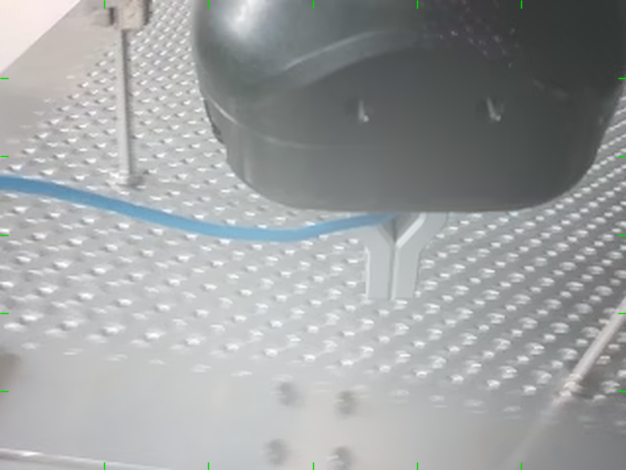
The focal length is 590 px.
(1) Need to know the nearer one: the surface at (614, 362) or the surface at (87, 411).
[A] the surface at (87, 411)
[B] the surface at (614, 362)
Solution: [A]
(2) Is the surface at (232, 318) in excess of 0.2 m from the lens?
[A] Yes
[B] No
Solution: [A]
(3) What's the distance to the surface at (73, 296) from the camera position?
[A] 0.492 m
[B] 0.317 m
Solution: [B]
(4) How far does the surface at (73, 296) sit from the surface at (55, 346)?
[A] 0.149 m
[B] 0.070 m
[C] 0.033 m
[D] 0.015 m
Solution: [C]
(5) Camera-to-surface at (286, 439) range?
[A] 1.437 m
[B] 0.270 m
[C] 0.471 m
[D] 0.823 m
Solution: [B]
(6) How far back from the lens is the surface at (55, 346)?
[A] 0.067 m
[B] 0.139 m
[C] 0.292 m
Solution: [C]
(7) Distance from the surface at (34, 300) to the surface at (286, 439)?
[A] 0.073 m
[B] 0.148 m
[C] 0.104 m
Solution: [B]
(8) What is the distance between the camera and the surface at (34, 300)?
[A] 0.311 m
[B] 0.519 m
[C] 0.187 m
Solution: [A]
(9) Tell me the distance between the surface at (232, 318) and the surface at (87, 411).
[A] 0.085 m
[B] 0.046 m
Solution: [A]
